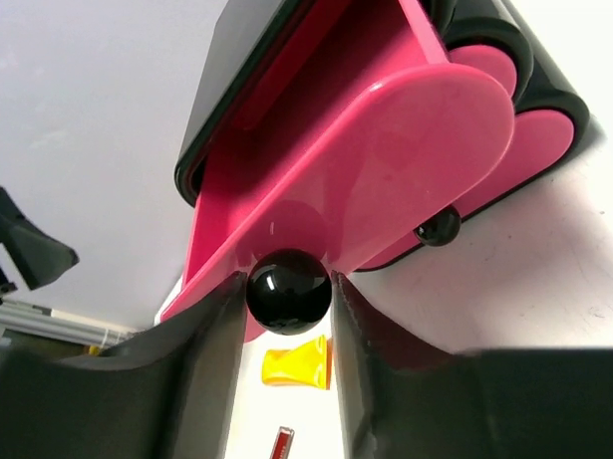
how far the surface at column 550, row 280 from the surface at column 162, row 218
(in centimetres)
64.9 centimetres
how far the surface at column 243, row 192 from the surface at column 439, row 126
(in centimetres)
17.9 centimetres
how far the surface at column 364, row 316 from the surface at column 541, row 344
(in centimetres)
15.8 centimetres
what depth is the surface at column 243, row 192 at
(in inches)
10.4 inches
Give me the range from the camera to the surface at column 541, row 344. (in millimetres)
205 millimetres
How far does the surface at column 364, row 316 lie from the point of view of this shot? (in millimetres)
99 millimetres
